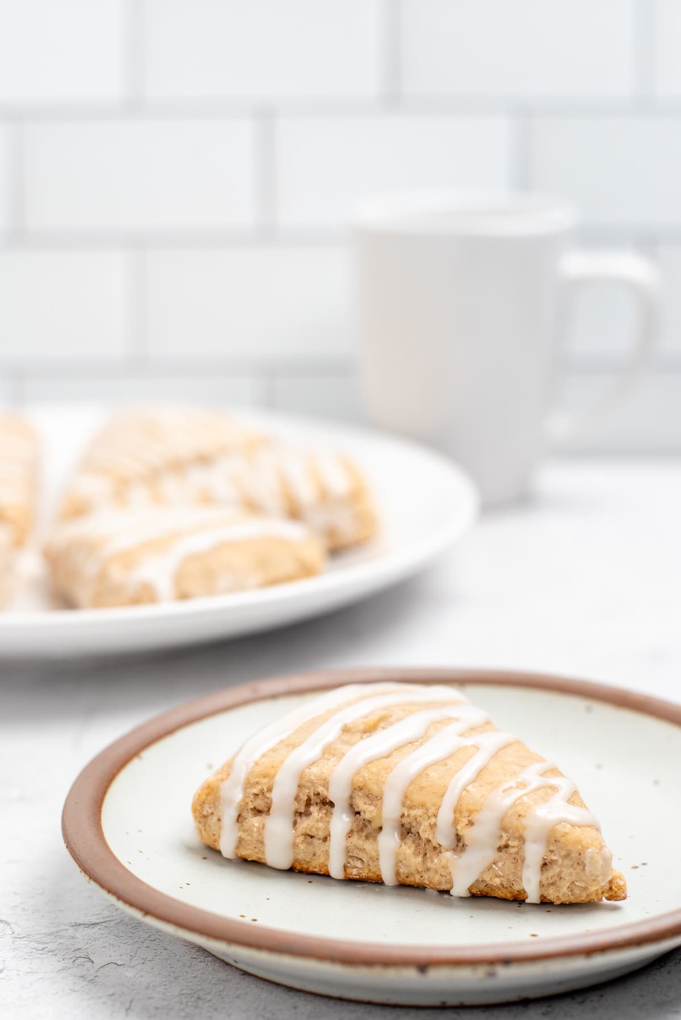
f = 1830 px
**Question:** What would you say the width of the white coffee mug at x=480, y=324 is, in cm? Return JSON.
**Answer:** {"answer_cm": 11.2}

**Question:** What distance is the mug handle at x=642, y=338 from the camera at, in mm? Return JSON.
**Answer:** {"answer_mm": 684}

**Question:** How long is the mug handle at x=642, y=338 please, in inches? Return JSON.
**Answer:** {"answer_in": 2.8}

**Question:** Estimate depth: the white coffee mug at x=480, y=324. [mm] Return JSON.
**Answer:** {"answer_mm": 654}

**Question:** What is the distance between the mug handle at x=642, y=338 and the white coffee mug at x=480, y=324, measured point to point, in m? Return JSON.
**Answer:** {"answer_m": 0.070}

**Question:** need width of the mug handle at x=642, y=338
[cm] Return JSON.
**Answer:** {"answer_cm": 4.1}

